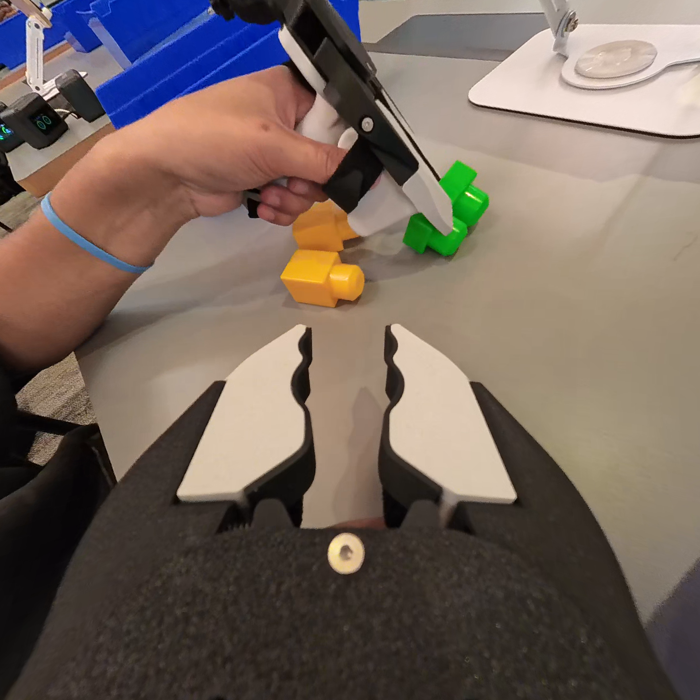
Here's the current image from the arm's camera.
Point (x=476, y=54) is how far from the camera in m? Reply in plain English.
0.378 m from the camera.

Point (x=640, y=397) is how far from the camera in m? Reply in plain English.
0.157 m from the camera.

Point (x=482, y=176) is how far from the camera in m? Reply in plain English.
0.268 m from the camera.

Point (x=490, y=533) is how far from the camera in m? Reply in plain English.
0.056 m from the camera.

Point (x=476, y=207) is how far from the camera in m? Reply in plain English.
0.220 m from the camera.

Point (x=342, y=207) is how far from the camera in m? Reply in plain English.
0.188 m from the camera.

Tell me how far it is between point (x=476, y=207) and point (x=342, y=207). (in m) Reply in plain English.
I get 0.105 m.

